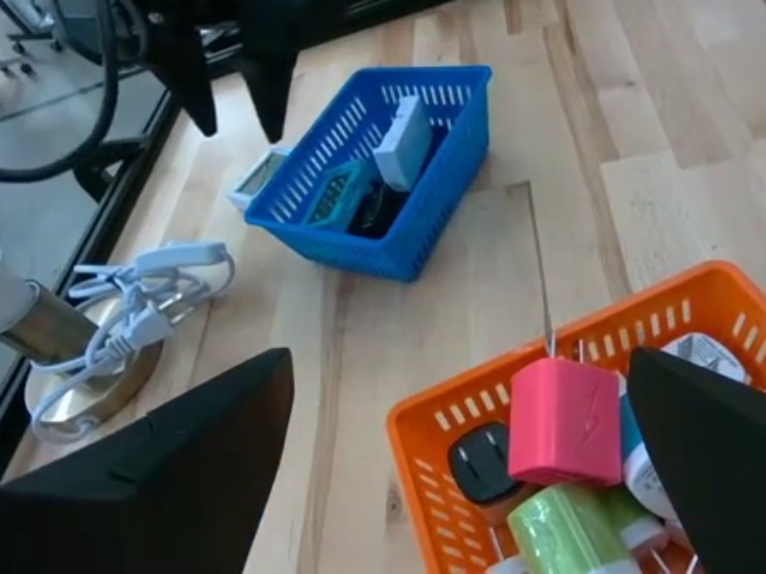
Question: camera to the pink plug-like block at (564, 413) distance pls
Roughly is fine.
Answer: 19 centimeters

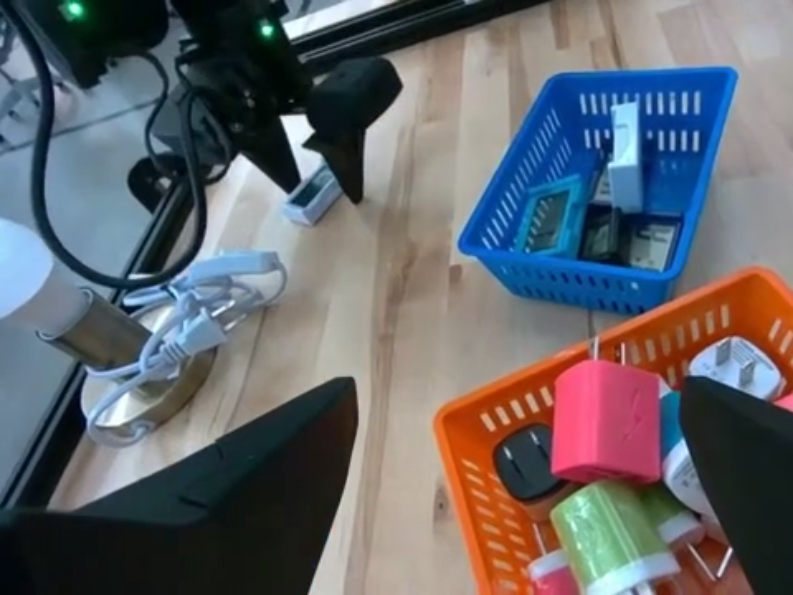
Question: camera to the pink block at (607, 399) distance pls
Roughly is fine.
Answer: 19 centimeters

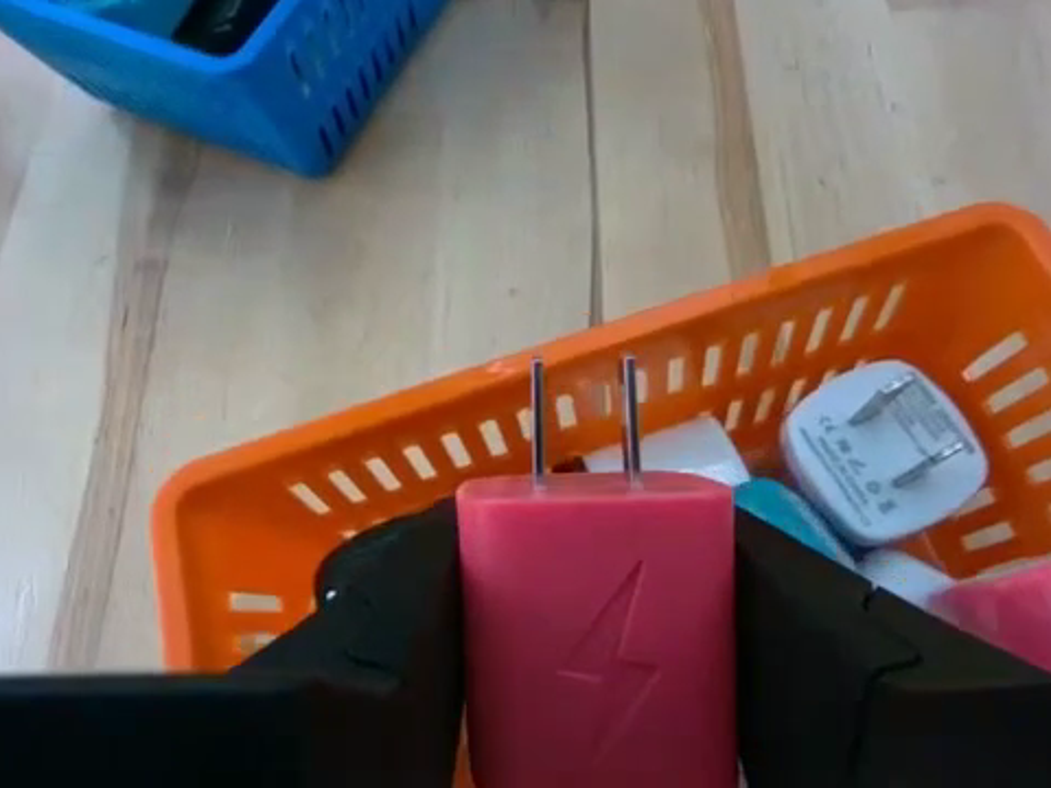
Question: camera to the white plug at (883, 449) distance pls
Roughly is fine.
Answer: 13 centimeters

